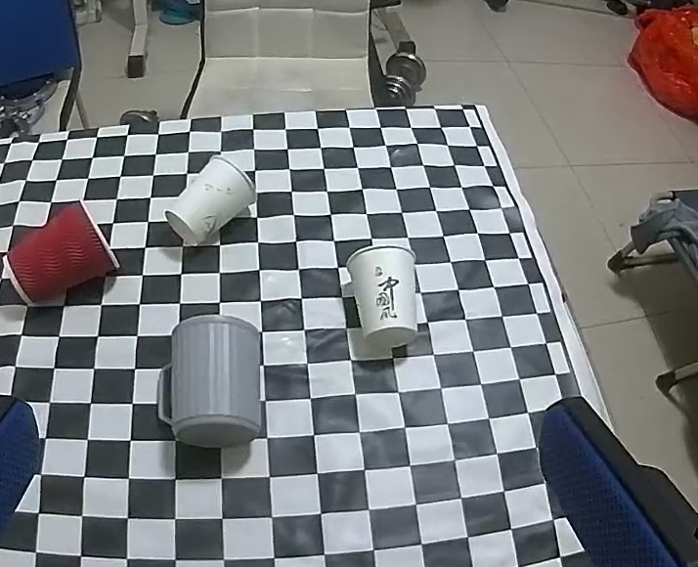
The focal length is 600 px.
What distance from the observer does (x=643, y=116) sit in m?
2.11

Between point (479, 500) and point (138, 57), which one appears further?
point (138, 57)

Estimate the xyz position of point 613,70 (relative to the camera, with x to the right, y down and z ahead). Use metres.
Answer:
(1.148, -0.872, 2.277)

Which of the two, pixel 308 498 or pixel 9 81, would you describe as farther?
pixel 9 81

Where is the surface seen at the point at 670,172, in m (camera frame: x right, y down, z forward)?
(1.171, -0.371, 1.931)

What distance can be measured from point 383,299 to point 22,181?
49.6cm

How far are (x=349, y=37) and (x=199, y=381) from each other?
1.08 meters

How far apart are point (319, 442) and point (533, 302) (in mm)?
292

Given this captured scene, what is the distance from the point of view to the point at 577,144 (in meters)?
1.95

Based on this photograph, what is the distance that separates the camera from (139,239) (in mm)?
668

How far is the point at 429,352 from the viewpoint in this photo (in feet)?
2.04

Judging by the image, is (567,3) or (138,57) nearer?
(138,57)

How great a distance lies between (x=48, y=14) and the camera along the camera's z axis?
1180mm

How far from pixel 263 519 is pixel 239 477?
46mm

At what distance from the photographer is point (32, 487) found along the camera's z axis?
0.49m

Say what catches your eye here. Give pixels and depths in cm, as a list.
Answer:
- red ribbed paper cup (59, 252): 56.9 cm
- checkered table (293, 524): 50.7 cm
- white paper cup (210, 198): 64.0 cm
- grey mug (215, 382): 50.7 cm

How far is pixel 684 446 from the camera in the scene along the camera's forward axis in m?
1.33

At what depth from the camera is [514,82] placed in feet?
6.98
